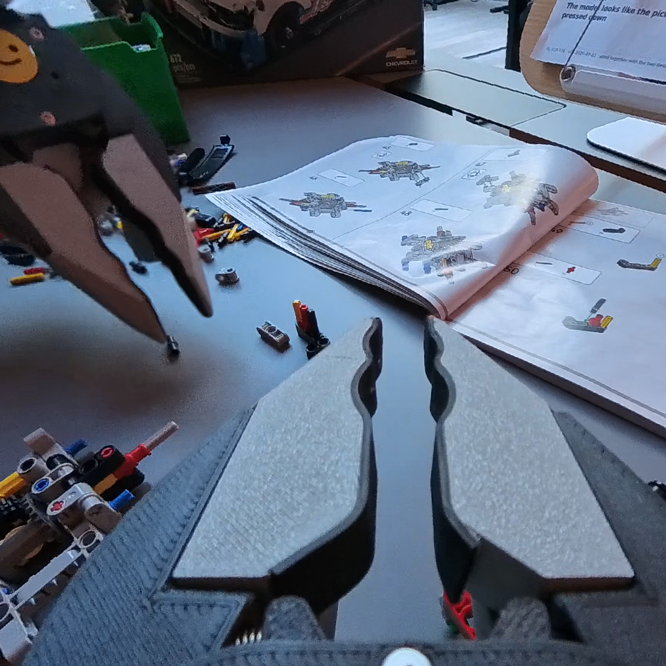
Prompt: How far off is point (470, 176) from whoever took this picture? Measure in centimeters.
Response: 37

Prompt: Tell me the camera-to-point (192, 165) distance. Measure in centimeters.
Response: 52

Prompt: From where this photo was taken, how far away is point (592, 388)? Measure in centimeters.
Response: 20

